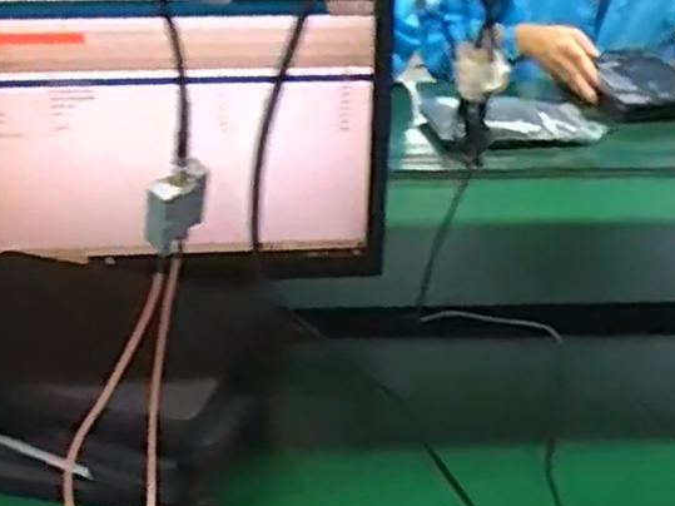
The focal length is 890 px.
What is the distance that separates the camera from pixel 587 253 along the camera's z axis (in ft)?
3.545

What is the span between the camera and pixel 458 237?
3.428ft

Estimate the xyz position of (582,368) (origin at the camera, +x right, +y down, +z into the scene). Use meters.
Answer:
(0.232, 0.111, 0.838)

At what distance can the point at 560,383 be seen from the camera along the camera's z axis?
2.752ft

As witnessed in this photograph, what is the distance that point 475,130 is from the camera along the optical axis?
3.788 feet

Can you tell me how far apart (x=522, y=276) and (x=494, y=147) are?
178 mm

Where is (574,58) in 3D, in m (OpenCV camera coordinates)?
(0.331, -0.269, 1.276)

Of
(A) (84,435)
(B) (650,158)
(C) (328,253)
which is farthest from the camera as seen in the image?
(B) (650,158)

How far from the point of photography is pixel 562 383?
83.9 centimetres

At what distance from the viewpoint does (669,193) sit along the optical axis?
1.106 m

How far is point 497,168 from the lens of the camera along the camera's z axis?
1.134m

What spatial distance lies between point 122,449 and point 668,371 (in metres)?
0.532

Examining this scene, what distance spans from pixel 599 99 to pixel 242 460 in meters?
0.890

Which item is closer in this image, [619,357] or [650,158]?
[619,357]

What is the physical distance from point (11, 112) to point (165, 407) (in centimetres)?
27.9

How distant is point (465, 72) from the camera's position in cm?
36.0

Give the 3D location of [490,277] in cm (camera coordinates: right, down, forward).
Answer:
(18.4, 3.1, 107.5)

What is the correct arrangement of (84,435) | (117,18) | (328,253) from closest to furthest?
(84,435) < (117,18) < (328,253)

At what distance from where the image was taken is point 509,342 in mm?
825

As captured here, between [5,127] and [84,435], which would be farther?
[5,127]

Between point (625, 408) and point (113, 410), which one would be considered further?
point (625, 408)

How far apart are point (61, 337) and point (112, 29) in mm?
296

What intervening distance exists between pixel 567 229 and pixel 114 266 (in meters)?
0.557
